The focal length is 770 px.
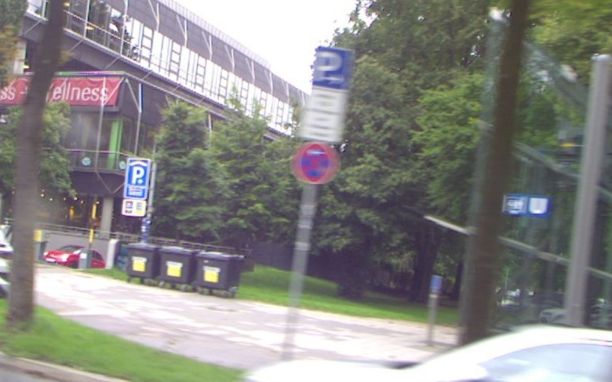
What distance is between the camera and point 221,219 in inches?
1404

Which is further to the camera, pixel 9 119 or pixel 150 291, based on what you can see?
pixel 9 119

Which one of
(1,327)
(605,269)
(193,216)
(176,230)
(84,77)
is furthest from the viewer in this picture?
(84,77)

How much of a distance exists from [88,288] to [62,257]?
12830 millimetres

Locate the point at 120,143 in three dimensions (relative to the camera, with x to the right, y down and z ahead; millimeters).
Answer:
(-10277, -2564, 42132)

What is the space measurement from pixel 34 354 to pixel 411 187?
31105 millimetres

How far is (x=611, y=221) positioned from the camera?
694 inches

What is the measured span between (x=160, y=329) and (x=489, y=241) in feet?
24.7

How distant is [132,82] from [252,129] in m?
9.25

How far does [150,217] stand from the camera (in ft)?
95.7

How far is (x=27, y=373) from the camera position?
845 centimetres

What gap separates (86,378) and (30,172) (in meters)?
3.12

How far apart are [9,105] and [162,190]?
19149 millimetres

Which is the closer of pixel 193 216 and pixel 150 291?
pixel 150 291

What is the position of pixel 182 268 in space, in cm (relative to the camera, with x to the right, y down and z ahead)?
(-397, 237, 2430)

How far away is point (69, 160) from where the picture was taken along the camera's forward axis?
39579 millimetres

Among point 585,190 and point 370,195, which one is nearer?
point 585,190

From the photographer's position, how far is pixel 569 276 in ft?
50.3

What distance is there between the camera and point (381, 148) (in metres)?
36.1

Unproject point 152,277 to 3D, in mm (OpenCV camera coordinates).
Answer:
(-5007, 2693, 24634)

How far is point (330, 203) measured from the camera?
117 ft

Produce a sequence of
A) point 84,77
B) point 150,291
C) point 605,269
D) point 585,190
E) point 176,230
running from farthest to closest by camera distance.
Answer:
point 84,77, point 176,230, point 150,291, point 605,269, point 585,190

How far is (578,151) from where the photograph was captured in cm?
1592
